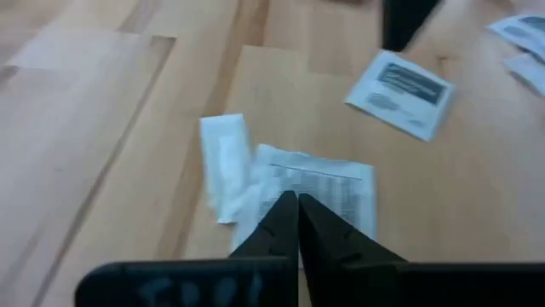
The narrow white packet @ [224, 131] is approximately 2 cm in width.
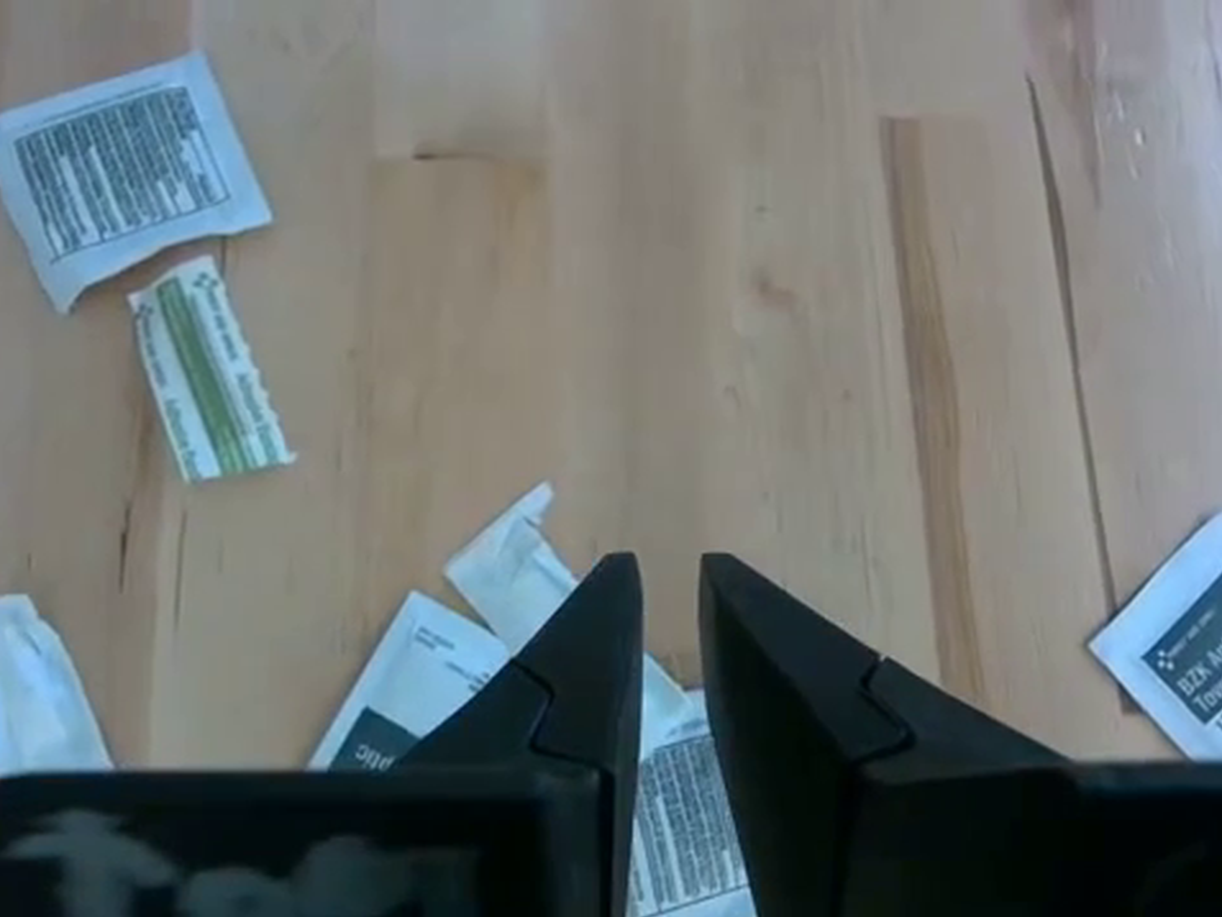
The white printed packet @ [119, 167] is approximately 5 cm in width.
